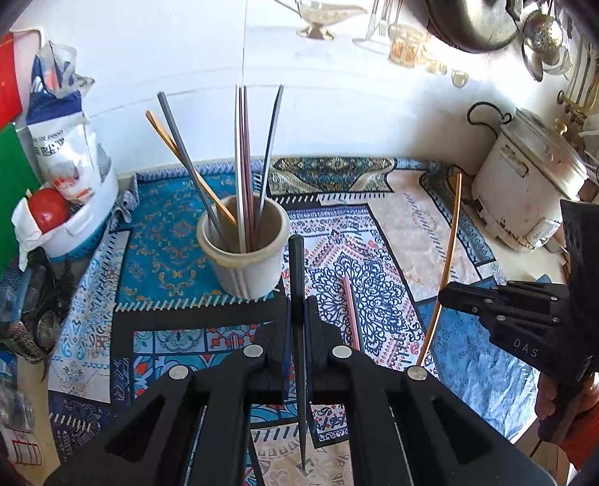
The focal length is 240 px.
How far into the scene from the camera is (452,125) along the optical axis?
1.281 feet

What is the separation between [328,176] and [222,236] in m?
0.264

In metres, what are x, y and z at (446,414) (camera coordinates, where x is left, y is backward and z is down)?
(-0.044, -0.049, 0.051)

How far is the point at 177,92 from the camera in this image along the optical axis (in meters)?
0.272

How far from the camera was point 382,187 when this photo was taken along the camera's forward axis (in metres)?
0.459

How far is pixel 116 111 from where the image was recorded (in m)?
0.255

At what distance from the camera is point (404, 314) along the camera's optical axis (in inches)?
11.49

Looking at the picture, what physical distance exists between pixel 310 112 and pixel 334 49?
0.116m

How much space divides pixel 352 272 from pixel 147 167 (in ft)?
1.267

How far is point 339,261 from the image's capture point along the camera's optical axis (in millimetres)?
334

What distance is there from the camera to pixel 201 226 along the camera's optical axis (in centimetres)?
22.7

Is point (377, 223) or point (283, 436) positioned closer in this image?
point (283, 436)

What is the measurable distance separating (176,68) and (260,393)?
379 millimetres

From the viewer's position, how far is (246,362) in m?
0.073

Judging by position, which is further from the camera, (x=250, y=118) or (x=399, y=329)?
(x=250, y=118)

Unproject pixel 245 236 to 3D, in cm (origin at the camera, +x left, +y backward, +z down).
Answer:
(6.0, -26.2, -0.7)

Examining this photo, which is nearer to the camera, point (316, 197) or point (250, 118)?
point (250, 118)

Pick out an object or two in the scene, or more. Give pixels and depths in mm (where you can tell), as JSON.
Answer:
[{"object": "green board", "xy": [3, 179]}, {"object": "bag", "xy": [58, 135]}, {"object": "tomato", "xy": [43, 206]}, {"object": "black chopstick", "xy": [297, 273], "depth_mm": 131}, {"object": "white rice cooker", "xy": [530, 187]}, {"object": "pink chopstick", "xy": [352, 312], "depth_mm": 282}]
